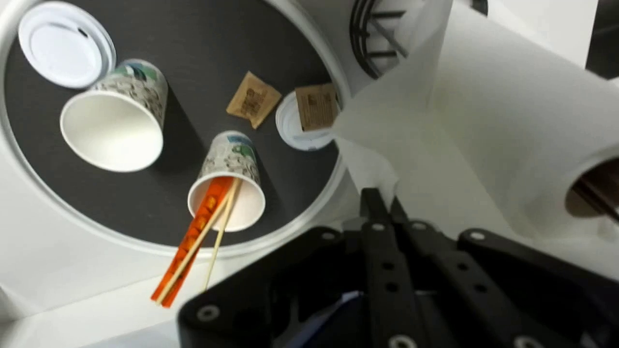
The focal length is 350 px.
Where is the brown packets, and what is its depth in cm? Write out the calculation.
Location: (254, 100)
Opposite edges: (243, 118), (265, 83)
Size in pixels = √((265 − 243)² + (118 − 83)²) = 41 px
Real size ≈ 5.6 cm
Distance from the camera = focal length × real size / size in pixels = 350 × 5.6 / 41 = 47.8 cm
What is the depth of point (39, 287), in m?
0.65
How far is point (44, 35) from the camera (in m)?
0.37
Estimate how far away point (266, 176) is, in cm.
54.0
